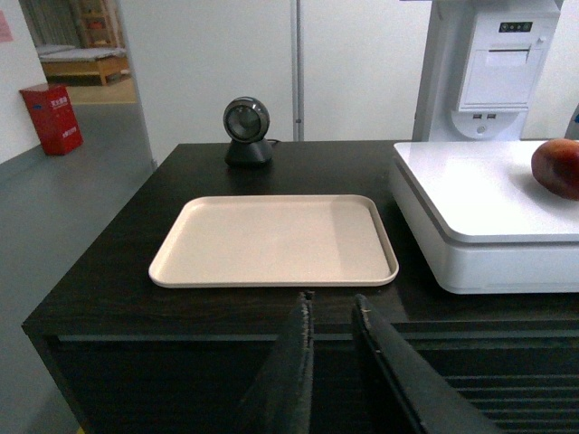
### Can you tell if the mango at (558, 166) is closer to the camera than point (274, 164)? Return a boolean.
true

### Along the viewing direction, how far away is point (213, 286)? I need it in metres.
0.427 metres

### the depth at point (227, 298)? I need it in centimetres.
41.8 centimetres

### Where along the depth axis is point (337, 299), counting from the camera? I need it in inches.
16.1 inches

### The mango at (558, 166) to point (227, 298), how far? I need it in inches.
15.6 inches

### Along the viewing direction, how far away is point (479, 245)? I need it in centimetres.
36.7 centimetres

